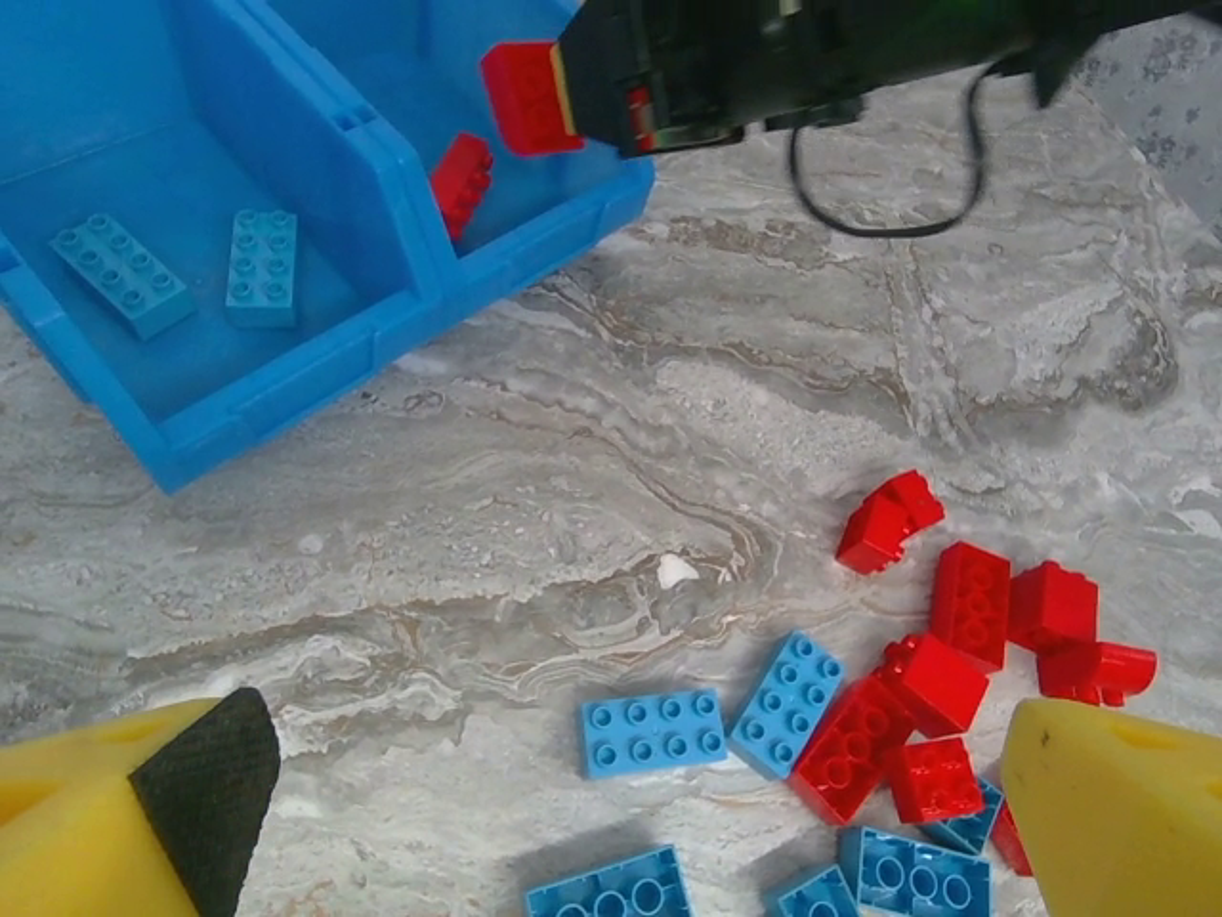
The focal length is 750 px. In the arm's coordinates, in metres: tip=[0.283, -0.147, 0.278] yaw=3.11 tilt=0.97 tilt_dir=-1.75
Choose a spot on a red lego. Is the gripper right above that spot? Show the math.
Red lego: at (974, 577)
Where the gripper would land: (501, 837)
Offset right in the picture ≈ 0.242 m
Offset up in the picture ≈ 0.128 m
Picture right, in the arm's axes = (cos(yaw), sin(yaw)) = (cos(3.11), sin(3.11)) = (-1.000, 0.032)
Picture up, in the arm's axes = (-sin(yaw), cos(yaw)) = (-0.032, -1.000)
Move = offset right × picture right + offset up × picture up = 0.242 × (-1.000, 0.032) + 0.128 × (-0.032, -1.000) = (-0.246, -0.120) m
New position = tip + move = (0.283, -0.147) + (-0.246, -0.120) = (0.037, -0.267) m
Distance to move = √((-0.246)² + (-0.120)²) = 0.274 m
Lined up (within 0.02 m)? 0.274 ≥ 0.02, so no
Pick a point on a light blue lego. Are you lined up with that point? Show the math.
Light blue lego: at (791, 698)
Where the gripper would land: (501, 837)
Offset right in the picture ≈ 0.130 m
Offset up in the picture ≈ 0.060 m
Picture right, in the arm's axes = (cos(yaw), sin(yaw)) = (cos(3.11), sin(3.11)) = (-1.000, 0.032)
Picture up, in the arm's axes = (-sin(yaw), cos(yaw)) = (-0.032, -1.000)
Move = offset right × picture right + offset up × picture up = 0.130 × (-1.000, 0.032) + 0.060 × (-0.032, -1.000) = (-0.132, -0.056) m
New position = tip + move = (0.283, -0.147) + (-0.132, -0.056) = (0.151, -0.203) m
Distance to move = √((-0.132)² + (-0.056)²) = 0.143 m
Lined up (within 0.02 m)? 0.143 ≥ 0.02, so no
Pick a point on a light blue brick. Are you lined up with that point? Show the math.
Light blue brick: at (149, 300)
Where the gripper would land: (501, 837)
Offset right in the picture ≈ -0.194 m
Offset up in the picture ≈ 0.233 m
Picture right, in the arm's axes = (cos(yaw), sin(yaw)) = (cos(3.11), sin(3.11)) = (-1.000, 0.032)
Picture up, in the arm's axes = (-sin(yaw), cos(yaw)) = (-0.032, -1.000)
Move = offset right × picture right + offset up × picture up = -0.194 × (-1.000, 0.032) + 0.233 × (-0.032, -1.000) = (0.187, -0.239) m
New position = tip + move = (0.283, -0.147) + (0.187, -0.239) = (0.470, -0.386) m
Distance to move = √(0.187² + (-0.239)²) = 0.303 m
Lined up (within 0.02 m)? 0.303 ≥ 0.02, so no
